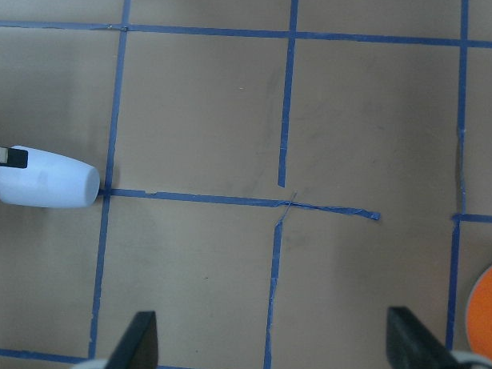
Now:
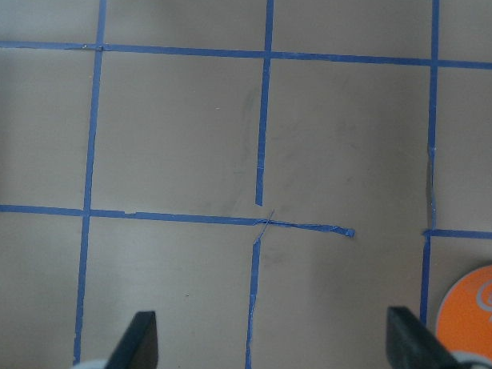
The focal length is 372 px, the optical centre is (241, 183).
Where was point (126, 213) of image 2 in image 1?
[147, 193]
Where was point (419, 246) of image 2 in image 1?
[448, 232]
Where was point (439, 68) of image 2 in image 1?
[469, 48]
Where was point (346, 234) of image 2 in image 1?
[371, 218]
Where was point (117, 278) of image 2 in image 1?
[136, 259]
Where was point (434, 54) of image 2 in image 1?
[464, 34]
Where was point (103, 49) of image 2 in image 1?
[128, 29]
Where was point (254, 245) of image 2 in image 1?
[275, 227]
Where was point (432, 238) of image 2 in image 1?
[462, 222]
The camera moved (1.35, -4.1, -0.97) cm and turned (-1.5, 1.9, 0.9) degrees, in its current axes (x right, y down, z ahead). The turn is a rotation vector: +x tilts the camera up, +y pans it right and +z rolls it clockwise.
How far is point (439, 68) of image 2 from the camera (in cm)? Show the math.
Match in image 1: (469, 48)
Lens distortion: small
With the camera's turn undone = (469, 48) rotated by (1.5, -1.9, -0.9) degrees = (452, 36)
Disparity in y = 36 - 68 = -32 px
Pixels from centre = 36 - 183 = -147 px
Depth = (focal length · move down - pixels from centre · move ahead) / disparity = (372 · (-4.1) - (-147) · (-0.97)) / (-32) = (-1525.2 - 142.59) / (-32) = -1667.79 / (-32) = 52.1 cm
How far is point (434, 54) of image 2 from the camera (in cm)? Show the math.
Match in image 1: (464, 34)
Lens distortion: small
With the camera's turn undone = (464, 34) rotated by (1.5, -1.9, -0.9) degrees = (447, 22)
Disparity in y = 22 - 54 = -32 px
Pixels from centre = 22 - 183 = -161 px
Depth = (focal length · move down - pixels from centre · move ahead) / disparity = (372 · (-4.1) - (-161) · (-0.97)) / (-32) = (-1525.2 - 156.17) / (-32) = -1681.37 / (-32) = 52.5 cm
